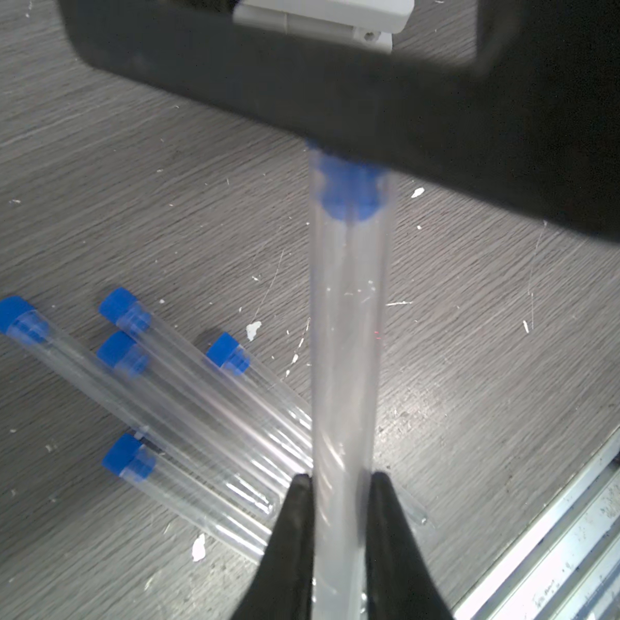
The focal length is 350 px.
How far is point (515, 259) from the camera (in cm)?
24.9
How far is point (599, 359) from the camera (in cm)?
25.7
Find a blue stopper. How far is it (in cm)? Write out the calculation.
Position in the image: (227, 354)
Edges: (214, 342), (246, 369)
Size in the image = sqrt((246 - 214)^2 + (369 - 342)^2) = 42 px
Actual size: about 2.2 cm
Distance from the camera = focal length * actual size / size in the image = 350 * 2.2 / 42 = 18.3 cm
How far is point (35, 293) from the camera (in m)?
0.170
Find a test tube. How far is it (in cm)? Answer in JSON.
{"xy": [144, 468], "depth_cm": 17.1}
